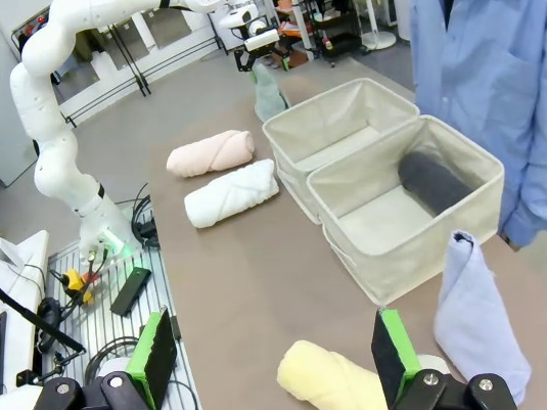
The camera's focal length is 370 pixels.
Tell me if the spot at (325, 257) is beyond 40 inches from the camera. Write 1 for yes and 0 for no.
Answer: 0
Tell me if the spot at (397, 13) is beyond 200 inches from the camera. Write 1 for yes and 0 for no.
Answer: 0
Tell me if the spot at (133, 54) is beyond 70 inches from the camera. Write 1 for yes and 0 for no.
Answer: 1
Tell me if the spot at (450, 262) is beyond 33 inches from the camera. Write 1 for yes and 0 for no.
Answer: 0
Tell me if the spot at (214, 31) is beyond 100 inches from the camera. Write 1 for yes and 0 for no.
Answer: 1
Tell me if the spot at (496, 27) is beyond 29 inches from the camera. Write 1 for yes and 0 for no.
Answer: 0
